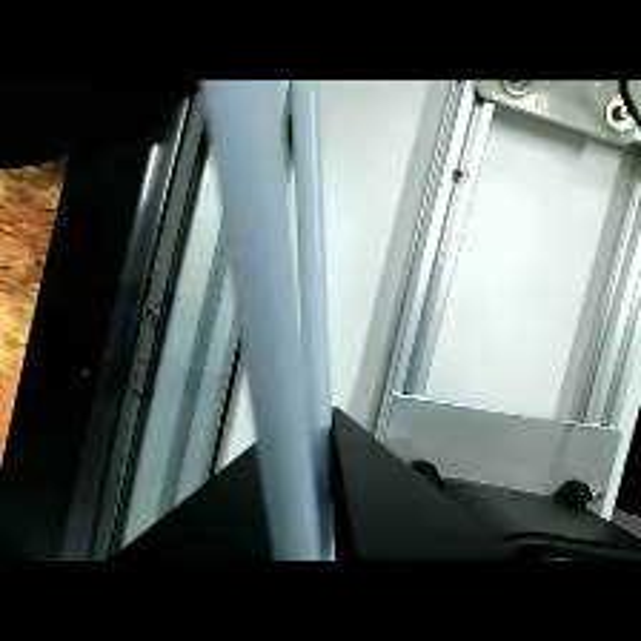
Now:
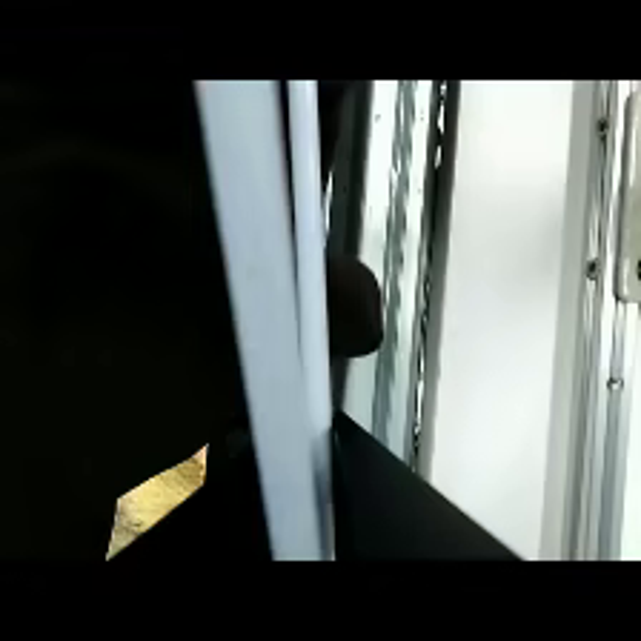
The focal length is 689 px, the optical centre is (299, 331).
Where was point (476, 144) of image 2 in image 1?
out of view
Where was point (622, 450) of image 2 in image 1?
[459, 238]
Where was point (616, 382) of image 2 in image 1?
[464, 173]
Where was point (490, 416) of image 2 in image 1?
[342, 183]
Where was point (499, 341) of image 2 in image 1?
[361, 114]
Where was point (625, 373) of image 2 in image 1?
[473, 167]
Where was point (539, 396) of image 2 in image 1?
[391, 174]
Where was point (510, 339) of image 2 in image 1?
[372, 114]
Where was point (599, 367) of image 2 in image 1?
[450, 156]
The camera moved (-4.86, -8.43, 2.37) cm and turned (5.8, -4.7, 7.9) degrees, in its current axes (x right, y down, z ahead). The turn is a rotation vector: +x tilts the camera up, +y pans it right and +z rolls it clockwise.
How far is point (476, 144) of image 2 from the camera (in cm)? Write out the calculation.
In image 1: out of view, so can't triangulate
Estimated depth: about 32.6 cm
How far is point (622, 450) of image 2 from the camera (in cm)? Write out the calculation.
In image 1: (459, 238)
Lens distortion: small
Corrected for the turn = (459, 238) rotated by (-5.8, 4.7, -7.9) degrees = (508, 282)
Shift in y = 282 - 450 = -168 px
Pixels from centre = 282 - 331 = -49 px
Depth = (focal length * move down - pixels from centre * move ahead) / shift = (689 * (-8.43) - (-49) * 2.37) / (-168) = (-5808.27 - (-116.13)) / (-168) = -5692.14 / (-168) = 33.9 cm
